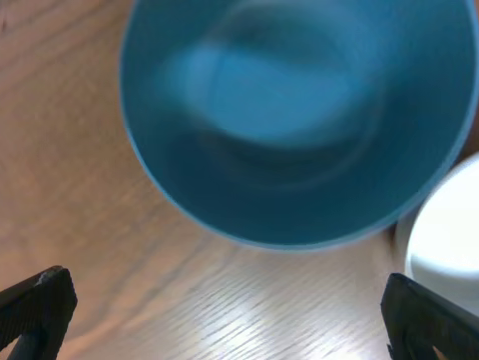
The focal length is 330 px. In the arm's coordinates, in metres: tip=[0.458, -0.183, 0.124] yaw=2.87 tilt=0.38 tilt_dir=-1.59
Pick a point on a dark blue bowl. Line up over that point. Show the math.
Dark blue bowl: pixel (300, 100)
Where the gripper would land: (237, 240)
Error right in the image ≈ 0.037 m
Error up in the image ≈ 0.078 m
Image right, in the arm's axes = (cos(yaw), sin(yaw)) = (cos(2.87), sin(2.87)) = (-0.963, 0.268)
Image up, in the arm's axes = (-sin(yaw), cos(yaw)) = (-0.268, -0.963)
Move = error right × image right + error up × image up = 0.037 × (-0.963, 0.268) + 0.078 × (-0.268, -0.963) = (-0.057, -0.065) m
Goal = tip + move = (0.458, -0.183) + (-0.057, -0.065) = (0.401, -0.248) m
Length of the move = √((-0.057)² + (-0.065)²) = 0.086 m
Lined up already (within 0.02 m)? 0.086 ≥ 0.02, so no
